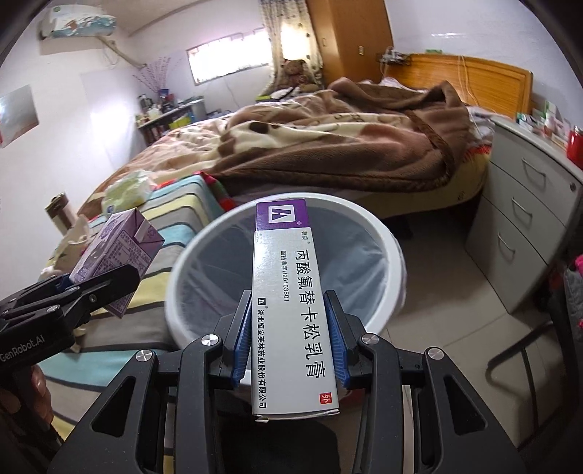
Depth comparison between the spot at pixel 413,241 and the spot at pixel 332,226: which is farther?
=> spot at pixel 413,241
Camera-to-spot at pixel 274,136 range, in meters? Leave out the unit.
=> 0.675
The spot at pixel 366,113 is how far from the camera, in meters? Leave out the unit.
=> 0.726
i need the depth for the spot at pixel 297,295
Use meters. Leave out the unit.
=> 0.105
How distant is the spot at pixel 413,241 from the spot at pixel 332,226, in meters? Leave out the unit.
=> 0.753
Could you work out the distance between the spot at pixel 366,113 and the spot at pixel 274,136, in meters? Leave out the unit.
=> 0.385
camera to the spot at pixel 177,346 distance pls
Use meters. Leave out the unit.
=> 0.179
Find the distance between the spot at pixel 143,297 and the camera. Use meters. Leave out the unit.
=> 0.218
